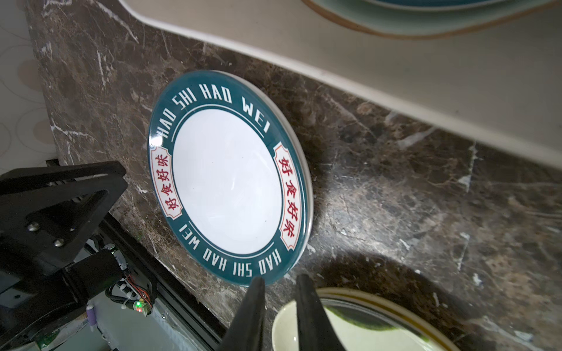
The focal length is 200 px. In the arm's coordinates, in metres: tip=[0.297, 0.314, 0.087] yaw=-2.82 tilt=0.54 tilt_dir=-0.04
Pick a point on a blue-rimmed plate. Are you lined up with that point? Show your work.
Blue-rimmed plate: pixel (231, 176)
Spot straight below the gripper: (324, 217)
Gap right in the picture: about -0.084 m
Gap up in the picture: about 0.023 m
Picture right, in the arm's axes = (cos(yaw), sin(yaw)) = (cos(-2.82), sin(-2.82)) = (-0.949, -0.316)
Picture up, in the arm's axes = (-sin(yaw), cos(yaw)) = (0.316, -0.949)
Move = gap right * picture right + gap up * picture up = -0.084 * (-0.949, -0.316) + 0.023 * (0.316, -0.949) = (0.087, 0.005) m
New position = tip + move = (0.297, 0.314) + (0.087, 0.005) = (0.384, 0.319) m
Length of the move = sqrt(0.087^2 + 0.005^2) = 0.087 m
Lined up (within 0.02 m)? 0.087 >= 0.02, so no
